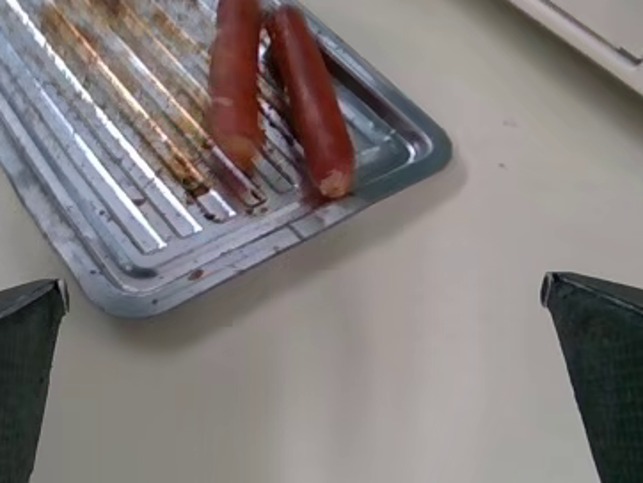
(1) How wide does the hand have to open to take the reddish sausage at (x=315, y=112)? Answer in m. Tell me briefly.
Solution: The width of the reddish sausage at (x=315, y=112) is 0.017 m.
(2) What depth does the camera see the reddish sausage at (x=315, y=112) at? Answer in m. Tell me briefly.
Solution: The reddish sausage at (x=315, y=112) has a depth from the camera of 0.244 m.
